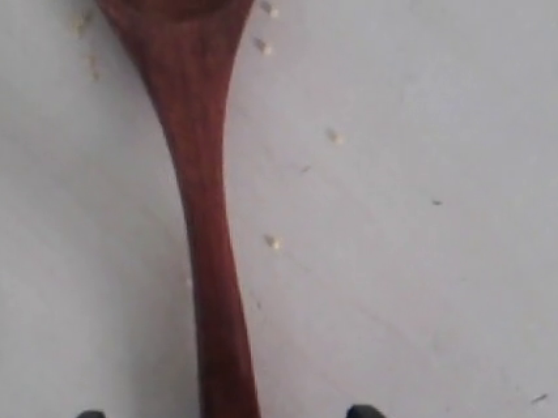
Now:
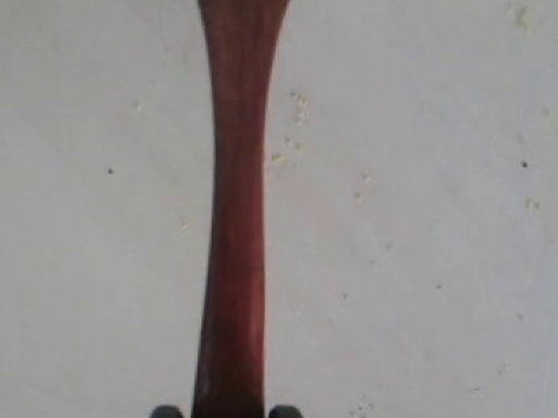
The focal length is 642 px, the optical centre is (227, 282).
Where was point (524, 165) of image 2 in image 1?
out of view
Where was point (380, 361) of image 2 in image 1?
[343, 344]
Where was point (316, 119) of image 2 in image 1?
out of view
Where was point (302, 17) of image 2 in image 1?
out of view
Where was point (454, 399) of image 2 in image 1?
[489, 406]
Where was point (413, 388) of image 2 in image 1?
[411, 392]
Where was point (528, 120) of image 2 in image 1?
out of view
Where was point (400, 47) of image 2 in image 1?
out of view
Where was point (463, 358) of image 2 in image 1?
[493, 323]
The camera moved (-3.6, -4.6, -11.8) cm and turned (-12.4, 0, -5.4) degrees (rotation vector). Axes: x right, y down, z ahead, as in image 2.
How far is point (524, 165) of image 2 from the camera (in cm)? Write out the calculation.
Match in image 1: out of view, so can't triangulate
Depth by eye ≈ 23.4 cm
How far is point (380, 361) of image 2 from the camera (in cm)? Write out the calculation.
Match in image 1: (343, 344)
Lens distortion: small
Without the rotation = (343, 344) rotated by (12.4, 0, 5.4) degrees = (343, 215)
Shift in y = 215 - 361 = -146 px
Pixels from centre = 215 - 282 = -67 px
Depth = (focal length · move down - pixels from centre · move ahead) / shift = (642 · (-4.6) - (-67) · (-11.8)) / (-146) = (-2953.2 - 790.6) / (-146) = -3743.8 / (-146) = 25.6 cm
